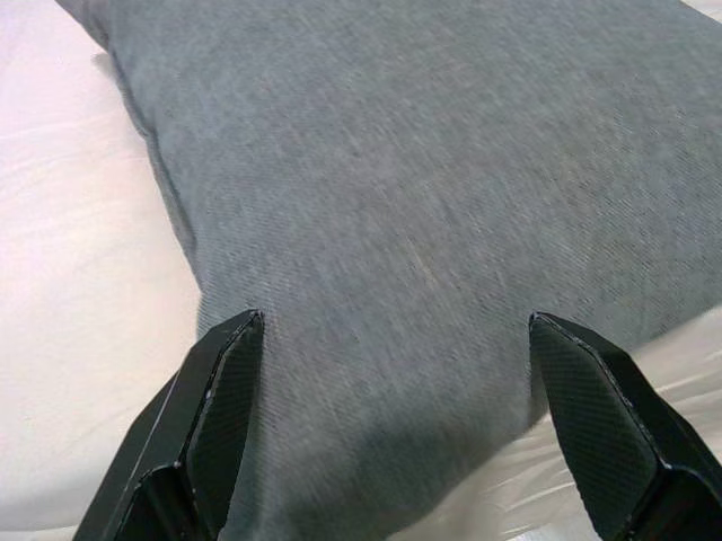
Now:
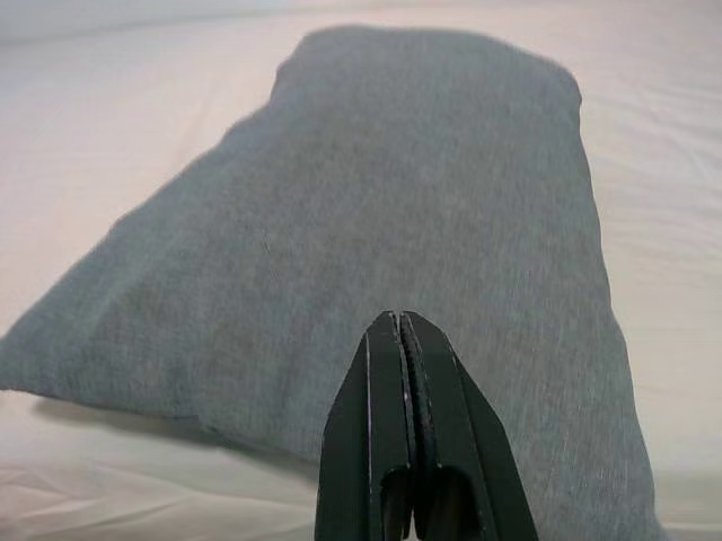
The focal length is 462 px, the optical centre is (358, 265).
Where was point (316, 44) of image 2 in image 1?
out of view
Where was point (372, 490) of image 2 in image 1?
on the gripper
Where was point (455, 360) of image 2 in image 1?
on the gripper
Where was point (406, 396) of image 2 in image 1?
on the gripper
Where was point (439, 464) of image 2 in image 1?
on the gripper
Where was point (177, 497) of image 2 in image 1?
out of view
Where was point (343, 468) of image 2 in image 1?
on the gripper
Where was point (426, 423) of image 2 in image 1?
on the gripper
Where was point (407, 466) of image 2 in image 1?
on the gripper
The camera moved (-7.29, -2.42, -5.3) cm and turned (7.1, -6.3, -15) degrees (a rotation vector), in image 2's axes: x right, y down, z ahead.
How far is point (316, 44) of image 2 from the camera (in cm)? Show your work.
In image 1: out of view, so can't triangulate
Estimated depth: about 36.7 cm
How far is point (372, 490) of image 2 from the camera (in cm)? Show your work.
In image 1: it moves with the camera, so can't triangulate
Estimated depth: about 6.3 cm
